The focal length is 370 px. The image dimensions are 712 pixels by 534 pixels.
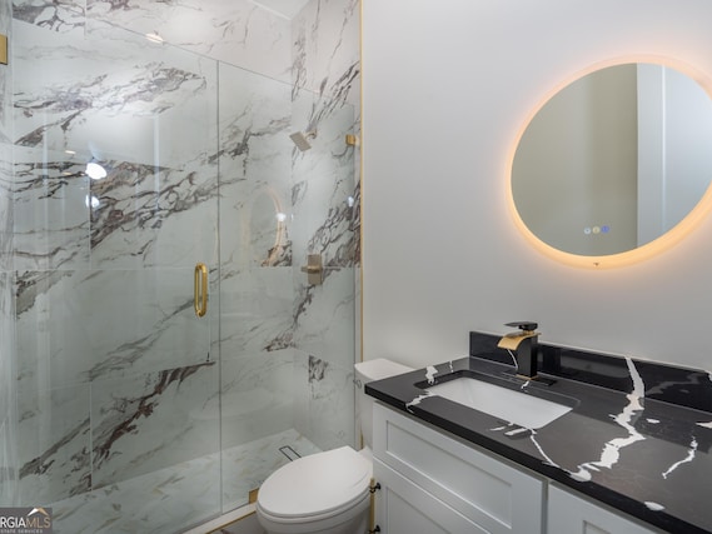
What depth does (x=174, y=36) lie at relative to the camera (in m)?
2.19

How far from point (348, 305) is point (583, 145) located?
1.38 metres

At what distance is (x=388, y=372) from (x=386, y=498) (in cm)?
63

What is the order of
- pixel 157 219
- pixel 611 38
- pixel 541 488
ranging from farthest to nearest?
pixel 157 219 → pixel 611 38 → pixel 541 488

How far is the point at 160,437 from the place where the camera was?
2.09 m

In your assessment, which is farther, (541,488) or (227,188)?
(227,188)

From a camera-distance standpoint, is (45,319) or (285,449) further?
(285,449)

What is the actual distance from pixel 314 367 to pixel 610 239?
1814 mm

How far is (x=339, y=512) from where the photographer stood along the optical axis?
1.36m

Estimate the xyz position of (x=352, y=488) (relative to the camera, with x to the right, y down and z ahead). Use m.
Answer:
(-0.01, 0.87, 1.46)

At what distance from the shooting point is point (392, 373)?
166 cm

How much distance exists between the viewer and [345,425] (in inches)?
84.2

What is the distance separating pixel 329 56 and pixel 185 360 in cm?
200

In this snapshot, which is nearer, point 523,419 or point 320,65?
point 523,419

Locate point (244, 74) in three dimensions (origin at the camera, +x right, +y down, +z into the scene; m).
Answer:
(-0.70, -1.22, 2.38)

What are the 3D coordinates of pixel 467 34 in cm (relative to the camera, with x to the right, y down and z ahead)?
(44, -91, 142)

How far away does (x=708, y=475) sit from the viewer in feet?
1.95

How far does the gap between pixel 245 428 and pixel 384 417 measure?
1618 mm

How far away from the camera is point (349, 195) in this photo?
6.84 feet

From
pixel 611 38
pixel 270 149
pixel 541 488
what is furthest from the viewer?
pixel 270 149

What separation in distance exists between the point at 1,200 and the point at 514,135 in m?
2.00

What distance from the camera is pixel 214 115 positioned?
2.24 metres

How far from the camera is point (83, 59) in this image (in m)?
1.87
